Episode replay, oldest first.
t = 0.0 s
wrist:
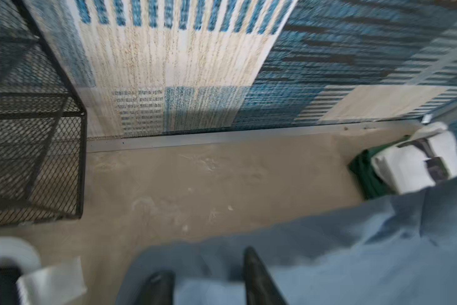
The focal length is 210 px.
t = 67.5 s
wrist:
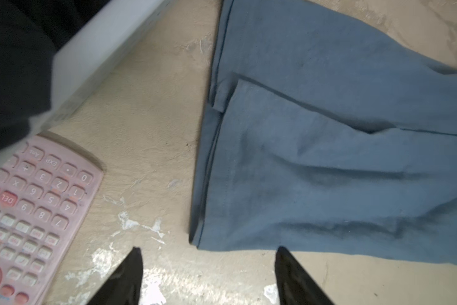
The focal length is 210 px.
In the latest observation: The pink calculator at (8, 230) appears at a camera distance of 150 millimeters.
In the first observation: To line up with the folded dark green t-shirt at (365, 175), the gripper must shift right.
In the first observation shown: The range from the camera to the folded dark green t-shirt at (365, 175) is 397 millimeters.
